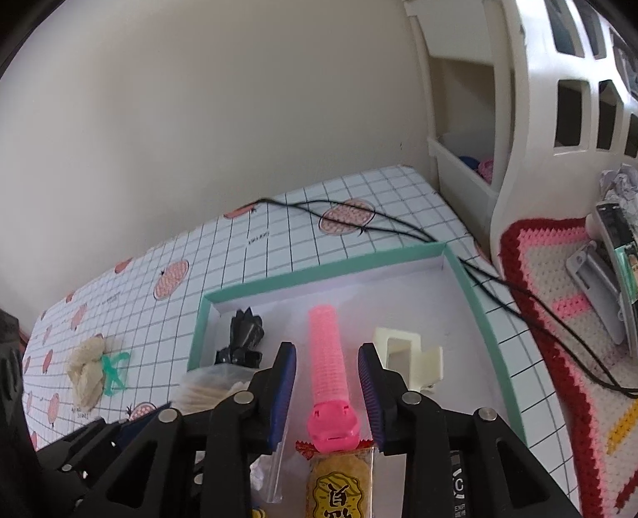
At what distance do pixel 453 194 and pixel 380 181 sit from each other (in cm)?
15.2

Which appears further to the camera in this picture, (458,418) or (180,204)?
(180,204)

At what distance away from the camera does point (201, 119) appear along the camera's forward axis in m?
0.35

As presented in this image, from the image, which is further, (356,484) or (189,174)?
(189,174)

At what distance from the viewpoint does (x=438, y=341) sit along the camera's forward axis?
16.7 cm

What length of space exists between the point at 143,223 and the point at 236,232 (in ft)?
0.96

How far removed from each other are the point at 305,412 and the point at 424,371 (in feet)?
0.29

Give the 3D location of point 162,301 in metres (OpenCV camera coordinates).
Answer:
(-0.209, 0.053, 0.293)

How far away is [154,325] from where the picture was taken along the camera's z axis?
0.27 metres

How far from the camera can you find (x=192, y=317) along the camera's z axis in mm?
257

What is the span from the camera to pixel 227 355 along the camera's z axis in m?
0.18

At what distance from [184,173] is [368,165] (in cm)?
34.1

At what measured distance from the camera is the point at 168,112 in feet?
1.08

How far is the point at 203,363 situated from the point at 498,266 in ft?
0.93

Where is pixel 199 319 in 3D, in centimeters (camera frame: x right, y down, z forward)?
(-11.0, 5.4, 21.4)

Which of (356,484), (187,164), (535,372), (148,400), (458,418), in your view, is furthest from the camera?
(187,164)

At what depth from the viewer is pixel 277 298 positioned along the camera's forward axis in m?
0.23

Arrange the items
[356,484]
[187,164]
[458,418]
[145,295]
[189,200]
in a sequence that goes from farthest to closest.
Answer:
[189,200] → [187,164] → [145,295] → [356,484] → [458,418]

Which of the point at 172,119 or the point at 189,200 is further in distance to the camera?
the point at 189,200

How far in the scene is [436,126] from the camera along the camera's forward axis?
1.244ft

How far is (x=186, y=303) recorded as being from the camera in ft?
0.91

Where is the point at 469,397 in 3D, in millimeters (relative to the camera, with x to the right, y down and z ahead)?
(101, 90, 131)

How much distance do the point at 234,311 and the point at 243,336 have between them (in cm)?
5.5
